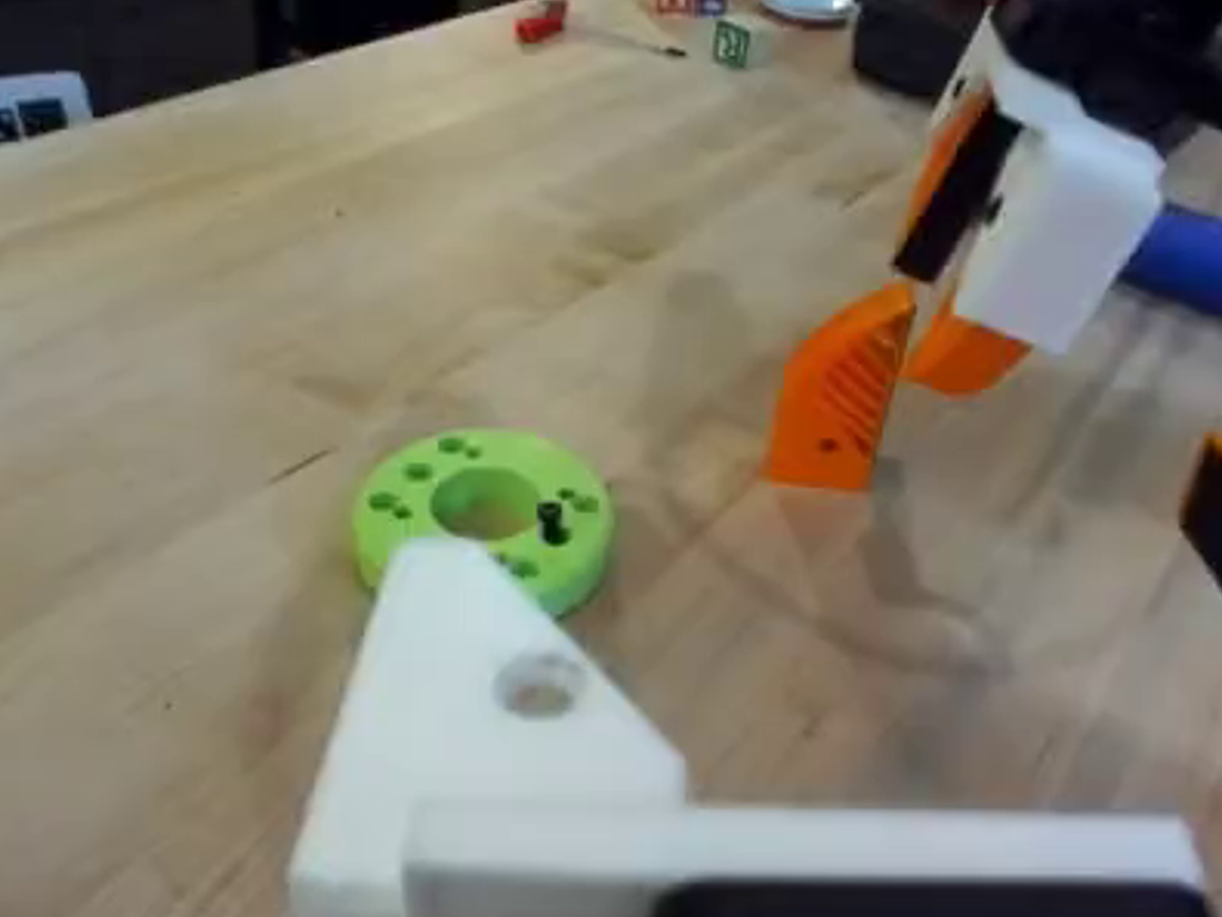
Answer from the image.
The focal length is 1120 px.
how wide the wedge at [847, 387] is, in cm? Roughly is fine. 4 cm.
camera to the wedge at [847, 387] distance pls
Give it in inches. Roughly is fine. 16 in.
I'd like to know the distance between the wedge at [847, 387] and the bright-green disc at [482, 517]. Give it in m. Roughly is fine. 0.14 m.
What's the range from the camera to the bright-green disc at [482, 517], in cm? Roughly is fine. 40 cm.
